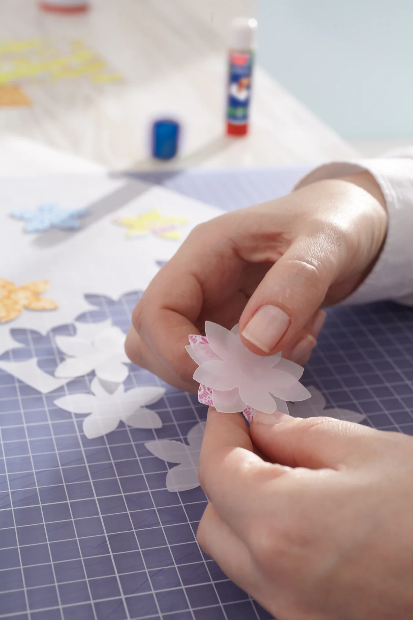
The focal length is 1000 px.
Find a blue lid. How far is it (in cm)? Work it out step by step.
Location: (165, 139)
Endpoints: (163, 159), (167, 119)
Size in the image = √((167 − 163)² + (159 − 119)²) = 40 px
True size ≈ 2.8 cm
Depth = focal length × true size ÷ size in the image = 1000 × 2.8 ÷ 40 = 70.0 cm
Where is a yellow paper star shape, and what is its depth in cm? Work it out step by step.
Location: (152, 225)
Endpoints: (115, 222), (186, 223)
Size in the image = √((186 − 115)² + (223 − 222)²) = 71 px
True size ≈ 4.4 cm
Depth = focal length × true size ÷ size in the image = 1000 × 4.4 ÷ 71 = 62.0 cm
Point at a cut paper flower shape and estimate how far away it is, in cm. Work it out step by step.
Location: (243, 374)
Endpoints: (186, 347), (304, 399)
Size in the image = √((304 − 186)² + (399 − 347)²) = 129 px
True size ≈ 5.7 cm
Depth = focal length × true size ÷ size in the image = 1000 × 5.7 ÷ 129 = 44.2 cm
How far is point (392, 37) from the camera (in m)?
0.93
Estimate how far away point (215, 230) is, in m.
0.49
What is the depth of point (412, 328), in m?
0.55
